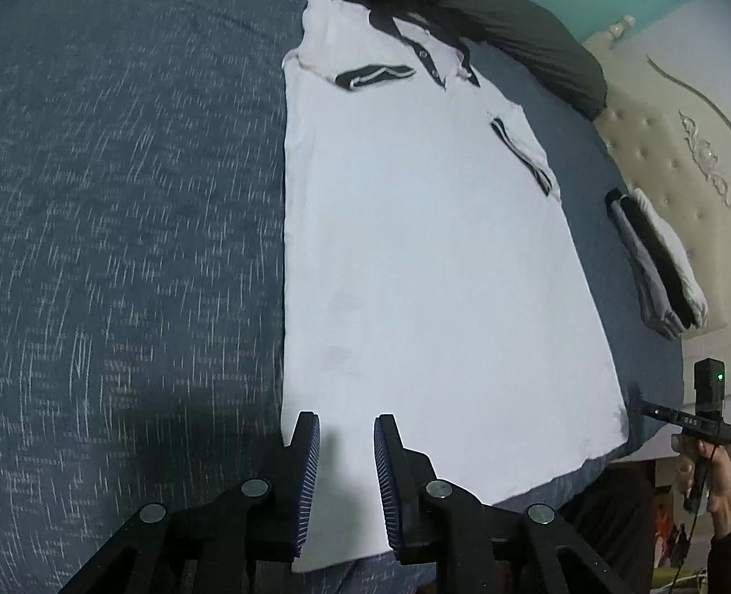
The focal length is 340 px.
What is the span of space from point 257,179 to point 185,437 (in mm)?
158

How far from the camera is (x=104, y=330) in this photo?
128mm

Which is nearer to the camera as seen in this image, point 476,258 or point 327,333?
point 327,333

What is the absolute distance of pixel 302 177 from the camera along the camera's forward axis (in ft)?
0.735

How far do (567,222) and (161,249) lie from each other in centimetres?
55.9

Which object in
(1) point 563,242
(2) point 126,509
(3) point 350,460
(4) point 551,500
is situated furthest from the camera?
(1) point 563,242

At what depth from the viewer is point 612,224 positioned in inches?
26.13

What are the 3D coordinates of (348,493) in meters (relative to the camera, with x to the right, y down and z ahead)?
(-0.008, 0.108, 0.164)

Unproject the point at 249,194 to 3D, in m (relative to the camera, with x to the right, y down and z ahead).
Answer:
(-0.071, -0.064, 0.195)

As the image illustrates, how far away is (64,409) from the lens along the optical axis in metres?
0.103

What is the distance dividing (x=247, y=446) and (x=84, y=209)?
161 mm

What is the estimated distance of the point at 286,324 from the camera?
0.599ft

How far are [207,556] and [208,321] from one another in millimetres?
127

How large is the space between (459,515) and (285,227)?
0.181 meters

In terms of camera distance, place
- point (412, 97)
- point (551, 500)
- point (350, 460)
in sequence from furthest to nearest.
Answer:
point (412, 97), point (551, 500), point (350, 460)

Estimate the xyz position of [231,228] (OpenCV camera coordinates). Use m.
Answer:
(-0.076, -0.041, 0.182)

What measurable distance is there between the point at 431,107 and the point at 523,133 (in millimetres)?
256

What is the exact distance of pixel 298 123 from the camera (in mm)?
244

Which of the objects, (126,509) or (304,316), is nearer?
(126,509)

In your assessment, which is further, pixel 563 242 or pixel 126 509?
pixel 563 242

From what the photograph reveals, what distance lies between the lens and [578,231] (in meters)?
0.499

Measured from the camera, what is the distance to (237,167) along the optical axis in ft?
0.645

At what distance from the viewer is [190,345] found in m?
0.149
